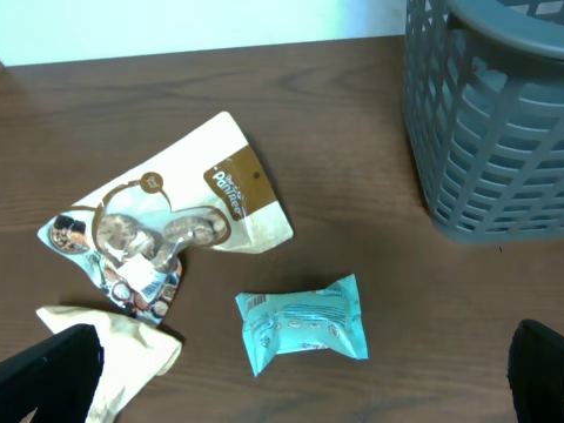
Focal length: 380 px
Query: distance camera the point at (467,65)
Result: 23.1 cm
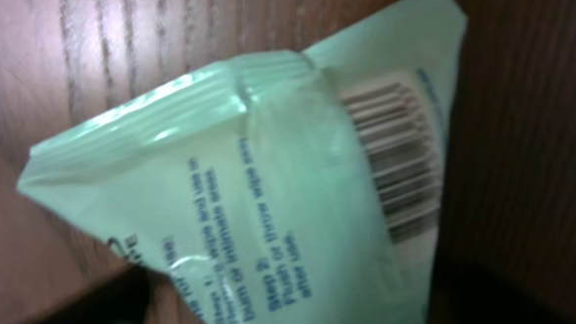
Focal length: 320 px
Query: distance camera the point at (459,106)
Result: 7.9 cm
